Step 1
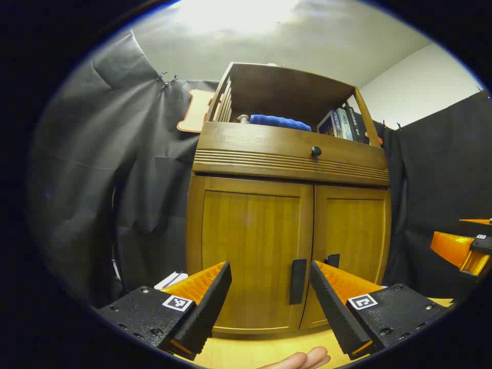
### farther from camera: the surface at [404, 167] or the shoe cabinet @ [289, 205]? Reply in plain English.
The more distant is the surface at [404, 167].

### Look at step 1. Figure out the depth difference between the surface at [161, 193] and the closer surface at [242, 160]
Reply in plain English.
I'd say 12.8 inches.

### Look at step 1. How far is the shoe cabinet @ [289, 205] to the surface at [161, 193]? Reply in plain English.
Approximately 23.1 inches.

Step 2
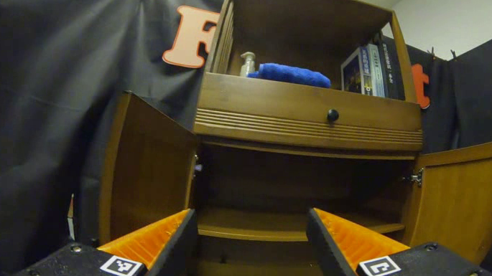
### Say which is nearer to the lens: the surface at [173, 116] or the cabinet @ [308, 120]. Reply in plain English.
The cabinet @ [308, 120] is closer.

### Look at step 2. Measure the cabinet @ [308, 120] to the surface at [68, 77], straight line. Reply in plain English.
My estimate is 26.5 inches.

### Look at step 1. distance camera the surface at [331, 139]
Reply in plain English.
Approximately 15.0 inches.

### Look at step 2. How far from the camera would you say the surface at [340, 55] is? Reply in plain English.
Approximately 32.0 inches.

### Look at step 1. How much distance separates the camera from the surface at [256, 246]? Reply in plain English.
Around 12.6 inches.

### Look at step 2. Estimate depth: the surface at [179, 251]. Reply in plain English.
It's about 4.4 inches away.

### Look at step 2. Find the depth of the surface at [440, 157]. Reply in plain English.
Around 15.0 inches.

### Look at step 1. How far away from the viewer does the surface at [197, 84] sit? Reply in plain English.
31.5 inches from the camera.

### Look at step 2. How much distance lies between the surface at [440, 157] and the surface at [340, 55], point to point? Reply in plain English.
They're about 24.5 inches apart.

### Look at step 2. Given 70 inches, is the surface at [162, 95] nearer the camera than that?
Yes.

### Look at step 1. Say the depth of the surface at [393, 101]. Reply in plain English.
35.3 inches, roughly.

